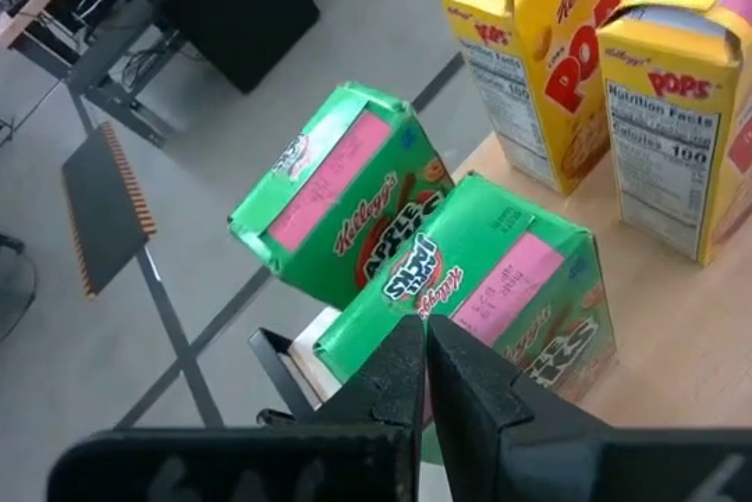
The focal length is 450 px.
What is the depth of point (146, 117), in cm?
289.4
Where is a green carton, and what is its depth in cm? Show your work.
Pixel: (344, 197)
Endpoints: (278, 275), (414, 114)
Size in pixels = sqrt((414 - 278)^2 + (275 - 114)^2) = 211 px
Physical size: about 7.2 cm
Depth = focal length * physical size / size in pixels = 450 * 7.2 / 211 = 15.4 cm
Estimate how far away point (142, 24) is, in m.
2.34
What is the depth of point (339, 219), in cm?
15.7
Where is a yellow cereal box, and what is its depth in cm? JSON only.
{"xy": [712, 63], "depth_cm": 11.3}
